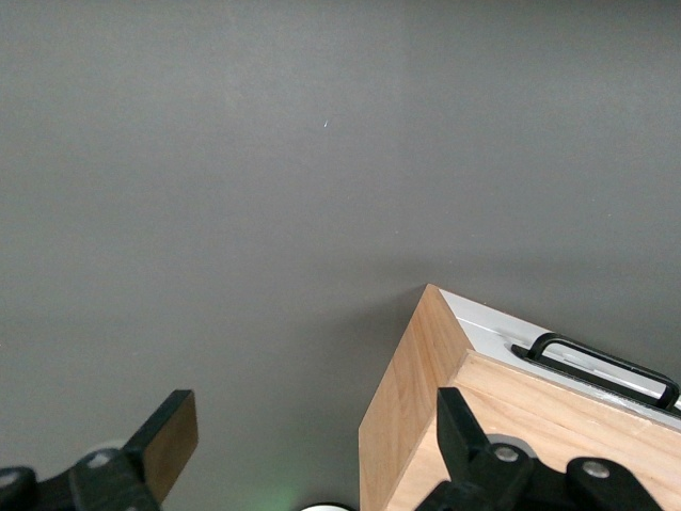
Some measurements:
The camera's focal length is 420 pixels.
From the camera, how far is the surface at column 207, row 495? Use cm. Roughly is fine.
69 cm
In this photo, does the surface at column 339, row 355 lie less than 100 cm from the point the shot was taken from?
yes
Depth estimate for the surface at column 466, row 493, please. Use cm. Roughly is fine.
8 cm
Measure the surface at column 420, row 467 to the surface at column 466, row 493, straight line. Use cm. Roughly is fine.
36 cm
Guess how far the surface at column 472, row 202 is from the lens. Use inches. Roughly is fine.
22 in
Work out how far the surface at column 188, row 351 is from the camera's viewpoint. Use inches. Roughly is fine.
24 in
